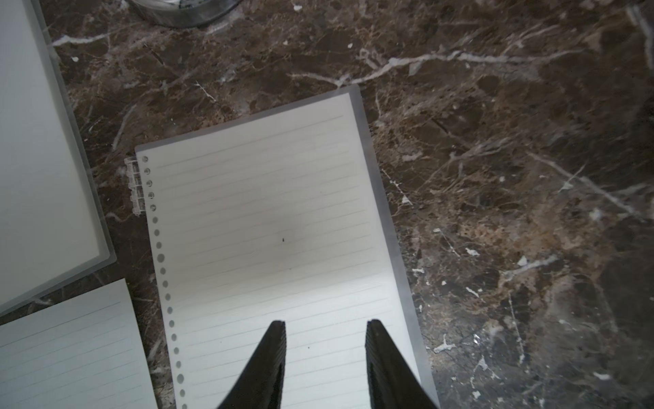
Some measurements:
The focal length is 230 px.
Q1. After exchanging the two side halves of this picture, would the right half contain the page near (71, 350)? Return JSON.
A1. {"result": "yes"}

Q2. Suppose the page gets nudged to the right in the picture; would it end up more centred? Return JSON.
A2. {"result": "yes"}

